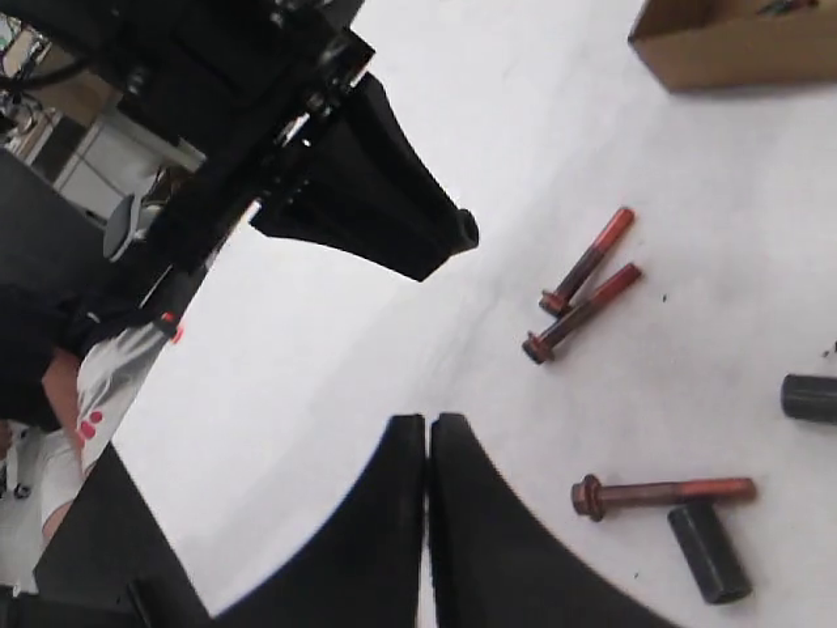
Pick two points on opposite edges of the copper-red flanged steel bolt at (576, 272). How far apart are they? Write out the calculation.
Actual span ≈ 6.9 cm
Opposite edges: (548, 312), (624, 207)
Span in the image = √((624 − 548)² + (312 − 207)²) = 130 px
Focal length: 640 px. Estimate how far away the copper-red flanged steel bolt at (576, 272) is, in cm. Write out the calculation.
Distance from the camera = focal length × actual span ÷ span in the image = 640 × 6.9 ÷ 130 = 34.0 cm
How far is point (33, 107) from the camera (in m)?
2.378
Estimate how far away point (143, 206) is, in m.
1.391
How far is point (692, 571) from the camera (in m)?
0.239
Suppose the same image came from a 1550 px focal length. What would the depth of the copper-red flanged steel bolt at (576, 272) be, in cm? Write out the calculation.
Distance from the camera = focal length × actual span ÷ span in the image = 1550 × 6.9 ÷ 130 = 82.3 cm
